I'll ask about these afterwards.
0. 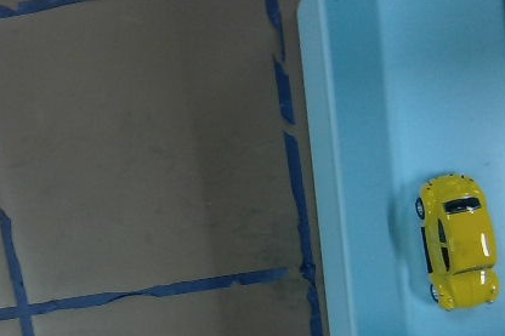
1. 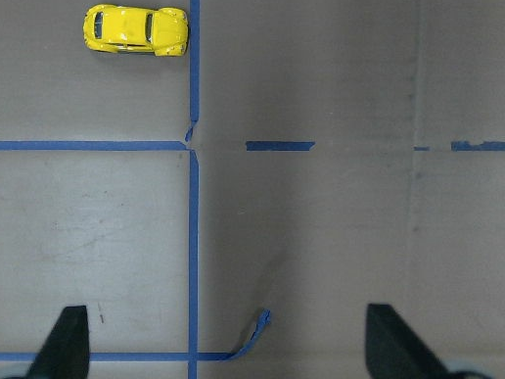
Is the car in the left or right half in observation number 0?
right
